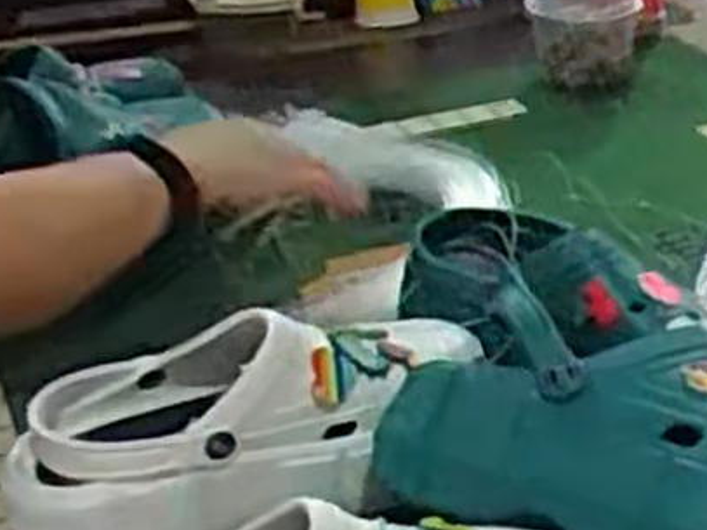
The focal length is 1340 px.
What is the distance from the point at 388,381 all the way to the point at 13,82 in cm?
38.8

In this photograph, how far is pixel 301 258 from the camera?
3.323 ft

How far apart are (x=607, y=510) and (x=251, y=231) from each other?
48.3 cm

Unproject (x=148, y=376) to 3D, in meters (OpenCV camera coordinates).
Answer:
(-0.103, 0.058, 0.719)

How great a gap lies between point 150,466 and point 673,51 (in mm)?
820

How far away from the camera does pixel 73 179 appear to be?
0.788 meters

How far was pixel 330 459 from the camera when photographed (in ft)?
2.235

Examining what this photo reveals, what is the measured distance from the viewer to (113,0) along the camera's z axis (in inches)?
53.25

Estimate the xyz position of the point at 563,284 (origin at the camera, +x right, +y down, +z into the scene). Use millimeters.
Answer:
(112, 10, 713)

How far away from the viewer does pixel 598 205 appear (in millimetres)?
1018

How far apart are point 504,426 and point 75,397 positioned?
8.94 inches

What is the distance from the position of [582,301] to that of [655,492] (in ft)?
0.538

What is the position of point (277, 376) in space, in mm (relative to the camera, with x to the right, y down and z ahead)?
(-36, 55, 669)

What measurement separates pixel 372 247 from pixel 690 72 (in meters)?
0.446

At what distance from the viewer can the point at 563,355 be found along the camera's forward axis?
62.8 centimetres

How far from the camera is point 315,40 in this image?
1.396 m

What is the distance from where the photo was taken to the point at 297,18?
1.377 meters

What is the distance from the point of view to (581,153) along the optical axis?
119.0cm
